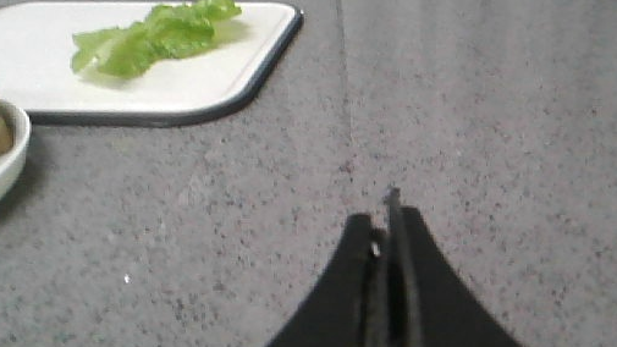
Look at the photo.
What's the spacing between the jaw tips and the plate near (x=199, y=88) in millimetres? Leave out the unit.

331

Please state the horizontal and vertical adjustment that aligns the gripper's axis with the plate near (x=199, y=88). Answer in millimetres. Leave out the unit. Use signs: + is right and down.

[-127, 74]

